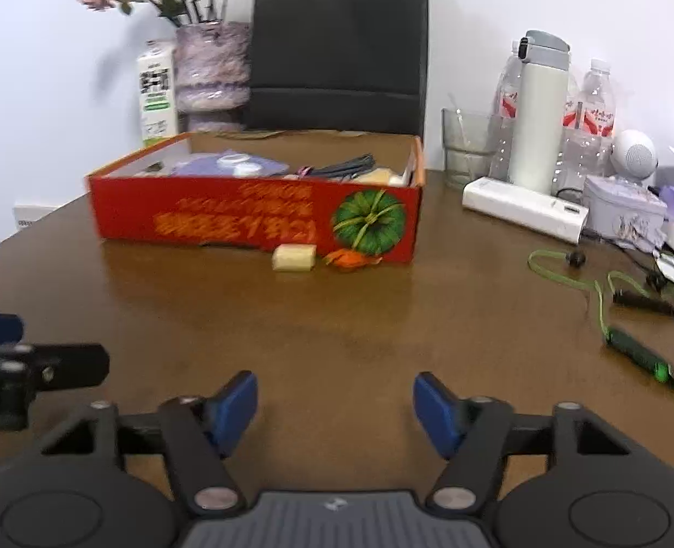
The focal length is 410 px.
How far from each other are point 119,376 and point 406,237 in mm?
236

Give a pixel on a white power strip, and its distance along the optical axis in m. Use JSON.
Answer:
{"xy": [520, 209], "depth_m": 0.415}

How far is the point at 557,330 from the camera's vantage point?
258 millimetres

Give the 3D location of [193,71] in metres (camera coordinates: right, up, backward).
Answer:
(-0.218, 0.309, -0.534)

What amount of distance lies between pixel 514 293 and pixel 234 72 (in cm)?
50.4

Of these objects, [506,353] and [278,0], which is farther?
[278,0]

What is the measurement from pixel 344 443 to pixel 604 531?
153 mm

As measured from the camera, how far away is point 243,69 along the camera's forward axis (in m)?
0.56

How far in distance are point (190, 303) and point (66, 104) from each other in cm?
86.6

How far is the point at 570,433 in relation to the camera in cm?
7.2

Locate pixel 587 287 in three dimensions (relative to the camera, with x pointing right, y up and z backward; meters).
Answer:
(0.223, -0.011, -0.312)

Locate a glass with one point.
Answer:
[463, 141]

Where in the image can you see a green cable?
[645, 356]

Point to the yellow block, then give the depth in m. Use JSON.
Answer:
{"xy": [294, 257], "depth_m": 0.325}

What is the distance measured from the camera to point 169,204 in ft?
1.12

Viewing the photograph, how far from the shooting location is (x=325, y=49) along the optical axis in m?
0.49

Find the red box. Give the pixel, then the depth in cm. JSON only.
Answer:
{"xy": [255, 218], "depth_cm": 33.6}

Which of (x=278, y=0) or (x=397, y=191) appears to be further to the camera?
(x=278, y=0)

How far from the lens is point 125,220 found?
0.36 m

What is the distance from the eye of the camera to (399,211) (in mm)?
314

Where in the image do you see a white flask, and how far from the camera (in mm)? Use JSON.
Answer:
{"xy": [538, 119], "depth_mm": 426}

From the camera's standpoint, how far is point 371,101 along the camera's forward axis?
20.01 inches

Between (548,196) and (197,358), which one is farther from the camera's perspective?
(548,196)
